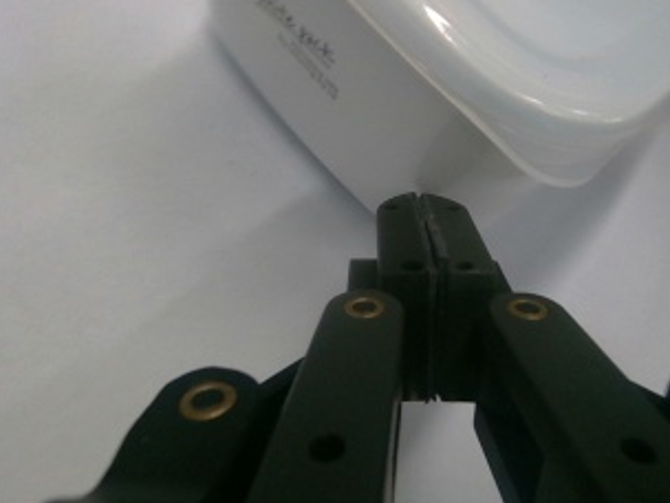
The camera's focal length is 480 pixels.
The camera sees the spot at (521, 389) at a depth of 63 mm.
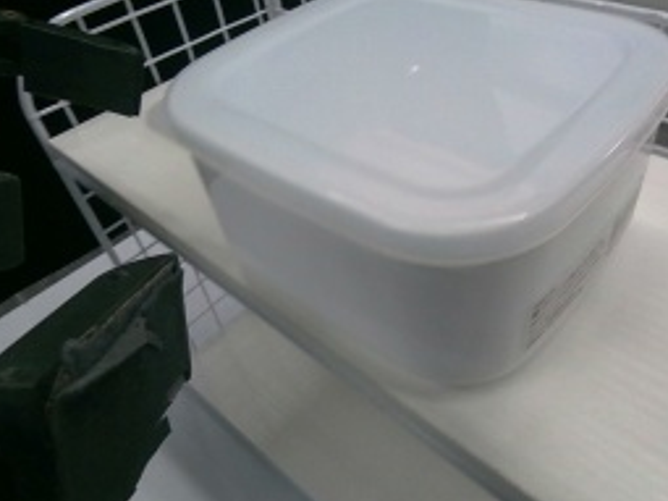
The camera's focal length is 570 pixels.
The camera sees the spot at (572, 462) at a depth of 134 mm.
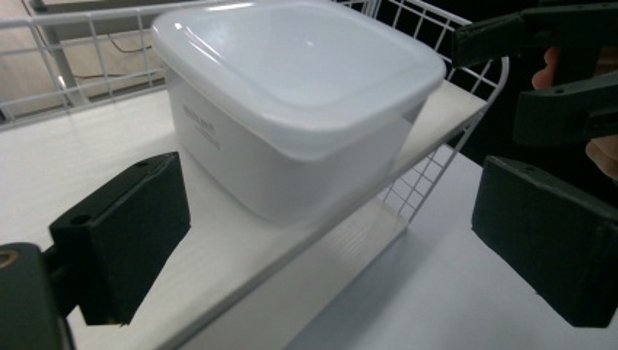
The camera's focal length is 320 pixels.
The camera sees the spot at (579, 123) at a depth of 123 mm.
